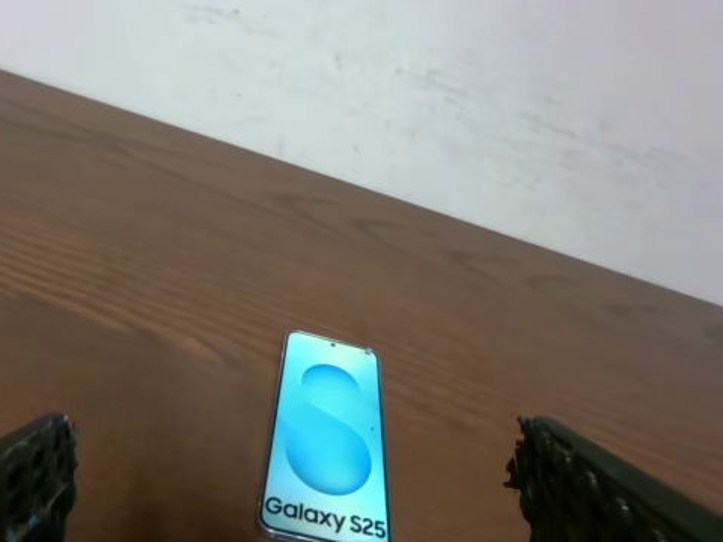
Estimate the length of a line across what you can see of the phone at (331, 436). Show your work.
Real span ≈ 6.9 cm
Endpoints: (271, 435), (383, 437)
Apparent span = √((383 - 271)² + (437 - 435)²) = 112 px
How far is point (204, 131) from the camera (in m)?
0.597
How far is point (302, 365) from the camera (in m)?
0.327
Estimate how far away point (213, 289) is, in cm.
37.4
